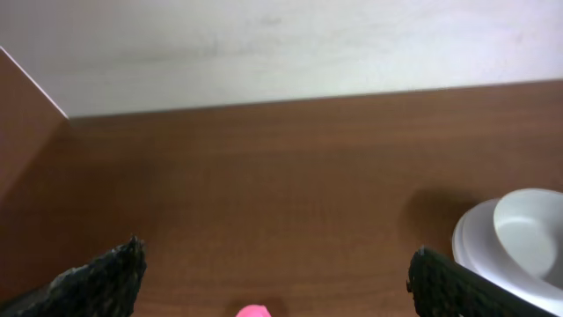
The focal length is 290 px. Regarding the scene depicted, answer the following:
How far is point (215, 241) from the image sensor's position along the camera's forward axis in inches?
16.64

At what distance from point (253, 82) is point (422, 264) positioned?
557 millimetres

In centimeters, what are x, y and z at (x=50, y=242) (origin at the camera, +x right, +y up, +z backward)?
(-36.9, -13.4, -45.1)

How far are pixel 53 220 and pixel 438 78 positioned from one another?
767 mm

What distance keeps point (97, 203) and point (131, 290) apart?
49.3 centimetres

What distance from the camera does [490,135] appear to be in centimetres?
50.2

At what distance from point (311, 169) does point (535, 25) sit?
18.60 inches

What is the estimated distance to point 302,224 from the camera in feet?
1.399

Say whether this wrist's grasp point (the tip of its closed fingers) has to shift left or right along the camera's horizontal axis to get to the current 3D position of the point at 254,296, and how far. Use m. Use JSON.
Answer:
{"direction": "left", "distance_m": 0.034}

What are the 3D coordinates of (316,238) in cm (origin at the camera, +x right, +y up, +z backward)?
(4.9, -11.4, -41.0)

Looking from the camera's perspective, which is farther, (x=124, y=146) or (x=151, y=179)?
(x=124, y=146)

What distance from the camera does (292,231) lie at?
1.382 feet

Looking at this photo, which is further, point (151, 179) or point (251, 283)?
point (151, 179)

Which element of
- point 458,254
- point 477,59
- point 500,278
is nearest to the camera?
point 500,278

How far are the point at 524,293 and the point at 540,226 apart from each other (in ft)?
0.295

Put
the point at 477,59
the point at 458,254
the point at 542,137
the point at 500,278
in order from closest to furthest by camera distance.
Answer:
the point at 500,278 → the point at 458,254 → the point at 542,137 → the point at 477,59

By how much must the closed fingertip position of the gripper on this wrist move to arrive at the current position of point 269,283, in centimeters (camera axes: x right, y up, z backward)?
(-1.5, -13.0, -27.9)

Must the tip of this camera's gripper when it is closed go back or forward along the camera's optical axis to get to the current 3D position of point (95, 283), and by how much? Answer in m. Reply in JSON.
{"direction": "back", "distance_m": 0.025}

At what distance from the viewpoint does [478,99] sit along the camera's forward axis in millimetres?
568

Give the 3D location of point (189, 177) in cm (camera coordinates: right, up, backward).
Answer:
(-16.5, -3.3, -51.1)

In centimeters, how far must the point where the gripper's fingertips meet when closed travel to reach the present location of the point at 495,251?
32.3

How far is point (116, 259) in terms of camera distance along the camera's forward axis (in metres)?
0.079

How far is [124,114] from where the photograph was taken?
664 millimetres

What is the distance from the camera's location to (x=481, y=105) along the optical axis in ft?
1.824

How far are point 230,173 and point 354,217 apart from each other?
22.5cm

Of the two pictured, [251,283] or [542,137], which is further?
[542,137]

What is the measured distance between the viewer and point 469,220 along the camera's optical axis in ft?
1.186
